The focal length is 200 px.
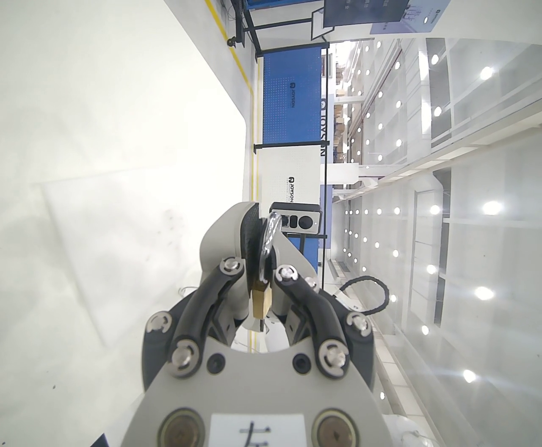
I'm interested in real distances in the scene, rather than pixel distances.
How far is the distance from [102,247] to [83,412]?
191mm

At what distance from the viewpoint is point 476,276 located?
11.506 feet

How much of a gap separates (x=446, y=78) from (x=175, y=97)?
5929mm

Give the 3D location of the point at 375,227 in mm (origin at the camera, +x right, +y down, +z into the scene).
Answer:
(3541, 106, 6301)

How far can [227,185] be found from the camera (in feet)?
1.844

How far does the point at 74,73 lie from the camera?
17.2 centimetres

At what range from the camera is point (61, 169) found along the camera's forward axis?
0.570ft

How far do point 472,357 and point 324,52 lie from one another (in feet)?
19.626

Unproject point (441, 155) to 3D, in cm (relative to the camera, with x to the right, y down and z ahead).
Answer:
(360.0, -138.2, 388.1)

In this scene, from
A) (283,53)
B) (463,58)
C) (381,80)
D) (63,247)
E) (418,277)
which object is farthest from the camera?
(381,80)

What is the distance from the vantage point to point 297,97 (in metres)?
2.971

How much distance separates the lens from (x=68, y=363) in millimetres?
189

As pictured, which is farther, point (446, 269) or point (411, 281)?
point (411, 281)

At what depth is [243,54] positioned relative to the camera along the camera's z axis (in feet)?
8.058

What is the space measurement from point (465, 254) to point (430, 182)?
1709mm

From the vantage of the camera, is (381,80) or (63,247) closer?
(63,247)

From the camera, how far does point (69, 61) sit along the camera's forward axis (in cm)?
16.5
